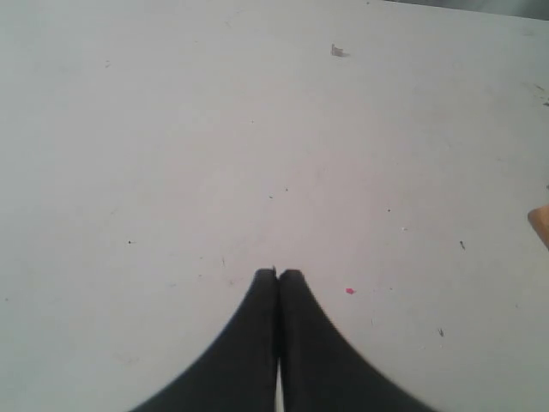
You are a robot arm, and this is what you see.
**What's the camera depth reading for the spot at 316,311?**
about 9.2 cm

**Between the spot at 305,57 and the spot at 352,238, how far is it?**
about 27.7 cm

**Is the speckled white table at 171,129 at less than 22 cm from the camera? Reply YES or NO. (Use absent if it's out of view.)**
NO

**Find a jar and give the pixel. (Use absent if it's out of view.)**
absent

